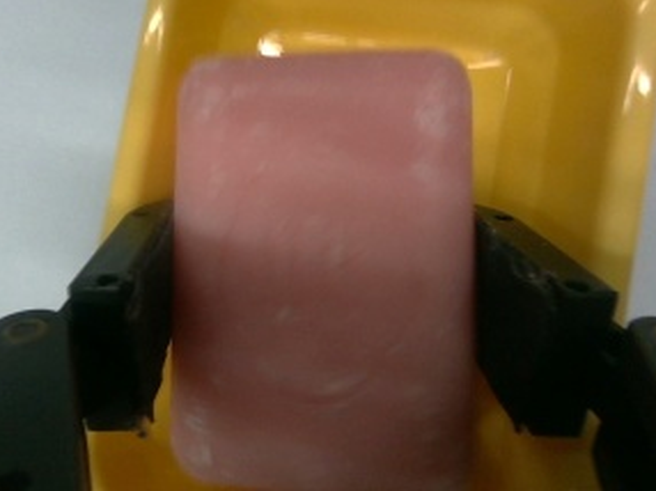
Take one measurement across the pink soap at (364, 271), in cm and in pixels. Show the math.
Real size ≈ 4.5 cm
Edge pixels: (175, 271), (471, 271)
Size in the image = 471 - 175 = 296 px
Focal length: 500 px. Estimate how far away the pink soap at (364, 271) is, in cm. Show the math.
Depth = focal length × real size / size in the image = 500 × 4.5 / 296 = 7.6 cm
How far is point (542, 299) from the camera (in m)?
0.07
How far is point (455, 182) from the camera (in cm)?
7.1
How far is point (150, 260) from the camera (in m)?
0.07
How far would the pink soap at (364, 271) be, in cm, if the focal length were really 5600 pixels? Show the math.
Depth = focal length × real size / size in the image = 5600 × 4.5 / 296 = 85.1 cm
